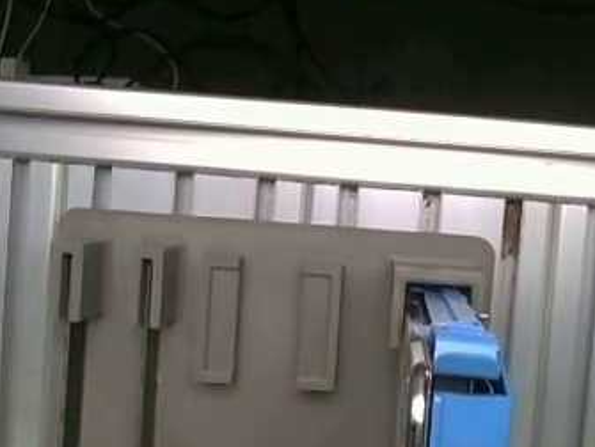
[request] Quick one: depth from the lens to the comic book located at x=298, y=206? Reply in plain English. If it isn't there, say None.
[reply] None
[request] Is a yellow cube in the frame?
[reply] Nope
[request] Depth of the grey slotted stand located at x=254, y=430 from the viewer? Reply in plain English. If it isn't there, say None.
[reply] I'd estimate 33.9cm.
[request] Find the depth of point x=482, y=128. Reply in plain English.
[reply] Its depth is about 32.6cm.
